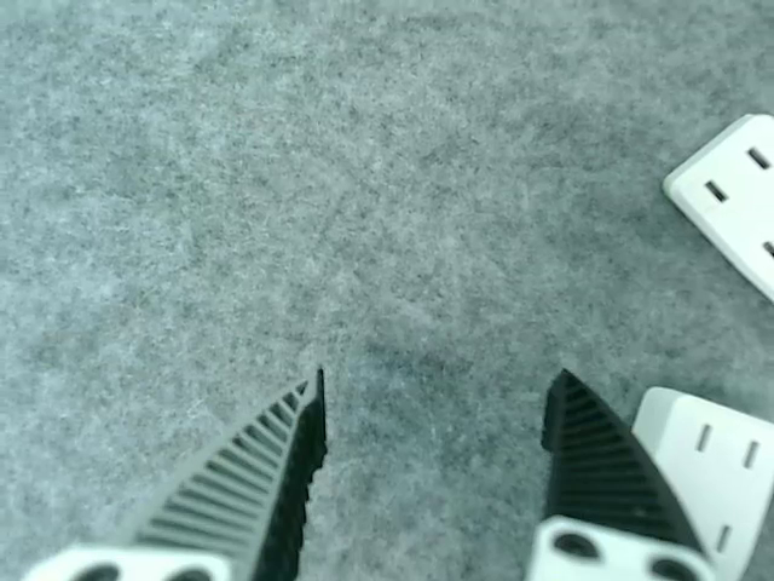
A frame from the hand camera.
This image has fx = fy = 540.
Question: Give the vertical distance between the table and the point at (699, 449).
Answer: 0.8 in

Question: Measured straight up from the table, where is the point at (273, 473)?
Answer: 2.4 in

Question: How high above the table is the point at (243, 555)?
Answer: 3.1 in

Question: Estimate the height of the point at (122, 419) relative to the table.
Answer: 0.0 in

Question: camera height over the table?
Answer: 6.2 in

